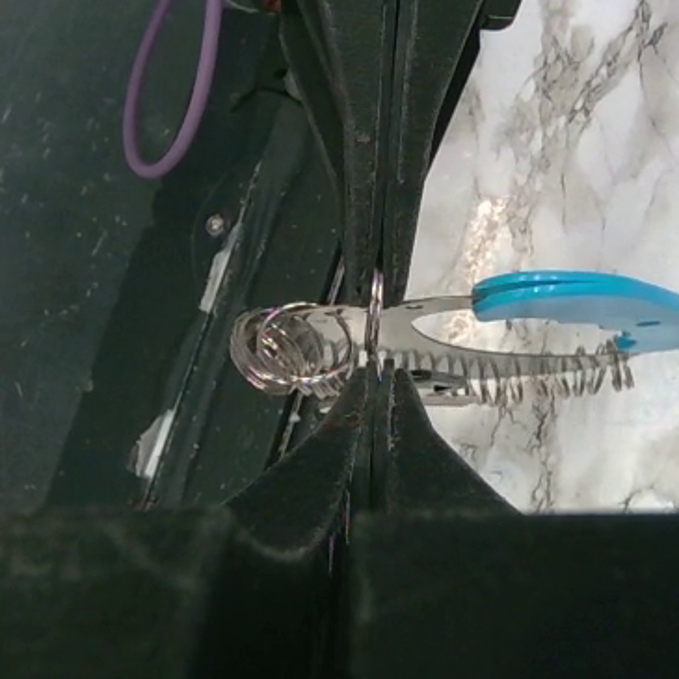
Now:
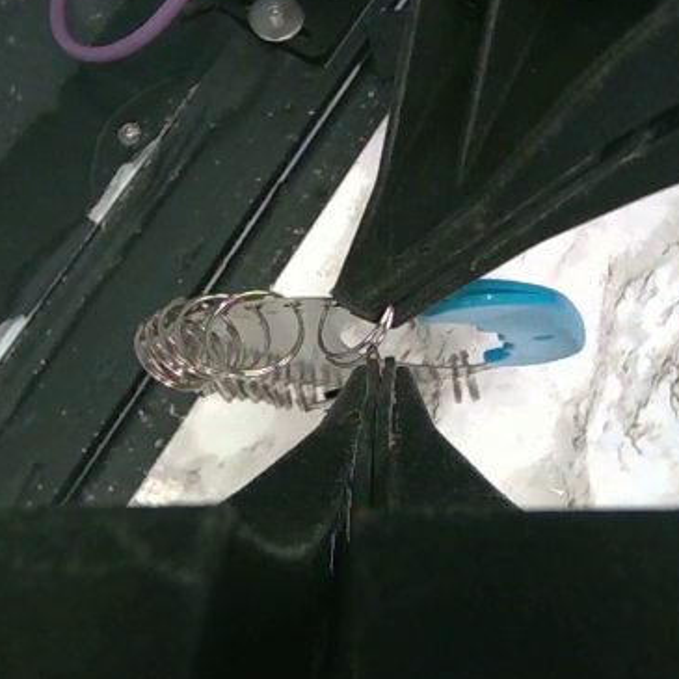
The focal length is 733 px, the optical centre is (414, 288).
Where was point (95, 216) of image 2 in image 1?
[205, 306]
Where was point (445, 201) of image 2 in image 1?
moved
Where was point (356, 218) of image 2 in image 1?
[430, 239]
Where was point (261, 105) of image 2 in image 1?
[319, 161]
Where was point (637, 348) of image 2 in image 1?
out of view
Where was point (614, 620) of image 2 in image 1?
on the gripper
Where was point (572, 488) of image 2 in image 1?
out of view
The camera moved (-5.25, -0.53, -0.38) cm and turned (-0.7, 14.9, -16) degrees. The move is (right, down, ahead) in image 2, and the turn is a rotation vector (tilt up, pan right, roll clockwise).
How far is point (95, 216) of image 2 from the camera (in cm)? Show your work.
Same point in image 1: (205, 306)
Lens distortion: small
With the camera's turn undone = (205, 306) rotated by (0.7, -14.9, 16) degrees = (-16, 205)
Shift in x = -16 − 95 = -111 px
Pixels from centre = -16 − 414 = -430 px
Depth = (focal length × move right − pixels from centre × move ahead) ÷ shift = (733 × (-5.25) − (-430) × (-0.38)) ÷ (-111) = (-3848.25 − 163.4) ÷ (-111) = -4011.65 ÷ (-111) = 36.1 cm
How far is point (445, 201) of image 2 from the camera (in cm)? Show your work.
Same point in image 1: it moved, so can't triangulate
Estimated depth ≈ 14.7 cm
